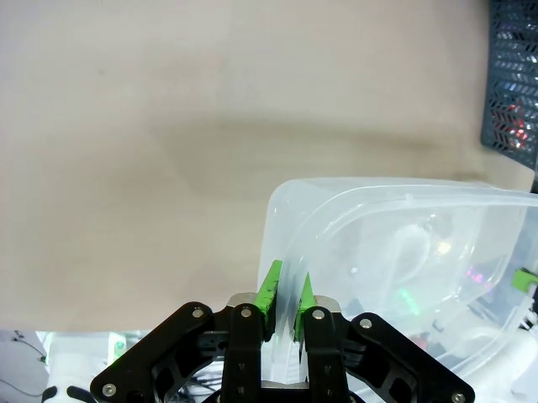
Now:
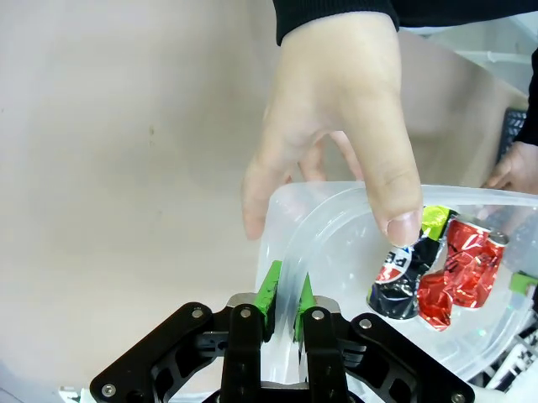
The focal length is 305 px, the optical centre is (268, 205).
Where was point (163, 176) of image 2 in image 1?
[100, 34]
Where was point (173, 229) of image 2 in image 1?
[110, 93]
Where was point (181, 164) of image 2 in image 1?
[119, 19]
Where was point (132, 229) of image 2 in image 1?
[66, 99]
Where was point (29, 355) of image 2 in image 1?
out of view
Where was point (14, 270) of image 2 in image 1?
out of view
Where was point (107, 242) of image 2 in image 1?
[40, 119]
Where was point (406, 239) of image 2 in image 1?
moved
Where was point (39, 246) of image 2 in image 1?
out of view
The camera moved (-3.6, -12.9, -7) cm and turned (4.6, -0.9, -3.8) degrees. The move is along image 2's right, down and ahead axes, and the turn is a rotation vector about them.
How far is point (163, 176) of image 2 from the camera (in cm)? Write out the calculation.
Match in image 1: (100, 34)
Lens distortion: too large to triangulate
Depth ≈ 32.0 cm
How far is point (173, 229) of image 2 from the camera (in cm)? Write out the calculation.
Match in image 1: (110, 93)
Lens distortion: too large to triangulate
Depth ≈ 34.4 cm
